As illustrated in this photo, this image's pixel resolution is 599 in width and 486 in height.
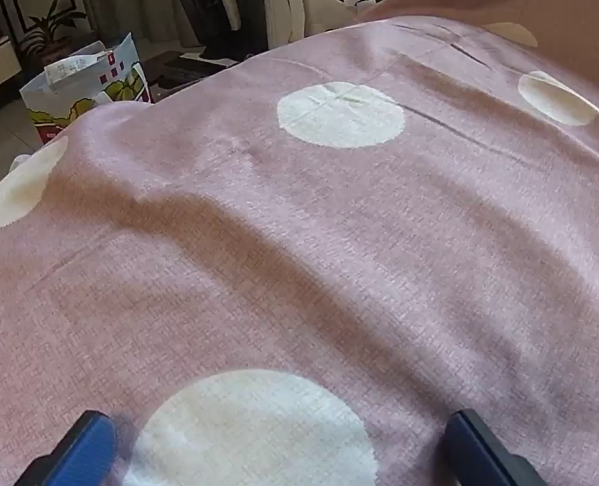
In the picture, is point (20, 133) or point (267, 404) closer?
point (267, 404)

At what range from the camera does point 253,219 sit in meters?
0.142

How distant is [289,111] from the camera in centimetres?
20.3

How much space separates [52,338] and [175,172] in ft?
0.282

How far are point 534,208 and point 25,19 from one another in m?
2.154

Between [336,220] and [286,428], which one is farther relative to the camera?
[336,220]

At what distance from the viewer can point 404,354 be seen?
0.112m

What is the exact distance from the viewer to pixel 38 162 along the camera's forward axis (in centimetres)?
18.5

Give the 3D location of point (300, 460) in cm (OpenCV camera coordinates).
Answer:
(0.1, 5.7, 9.1)

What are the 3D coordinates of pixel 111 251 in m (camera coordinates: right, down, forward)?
(-0.072, 0.001, 0.139)

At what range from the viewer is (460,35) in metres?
0.307

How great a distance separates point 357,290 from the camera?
0.413ft

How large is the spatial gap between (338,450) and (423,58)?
25.7 centimetres

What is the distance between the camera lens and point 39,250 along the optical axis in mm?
143

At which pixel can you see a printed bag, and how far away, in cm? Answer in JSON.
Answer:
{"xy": [90, 92], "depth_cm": 61.9}

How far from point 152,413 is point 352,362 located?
61mm

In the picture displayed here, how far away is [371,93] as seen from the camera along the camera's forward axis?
0.219 metres

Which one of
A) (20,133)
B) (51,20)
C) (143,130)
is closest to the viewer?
(143,130)
